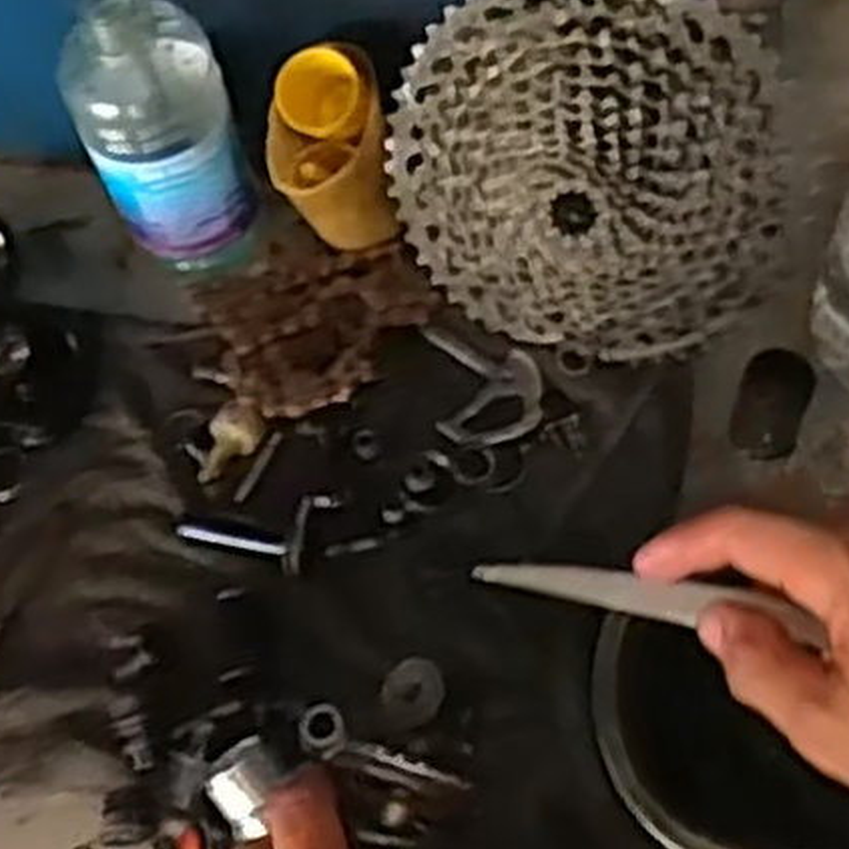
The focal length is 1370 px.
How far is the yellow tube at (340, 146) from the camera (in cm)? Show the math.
Endpoints: (321, 42), (349, 253)
Actual size ≈ 10.6 cm
Size in pixels = sqrt((349 - 321)^2 + (253 - 42)^2) = 213 px
Distance from the camera = focal length * actual size / size in pixels = 1370 * 10.6 / 213 = 68.2 cm
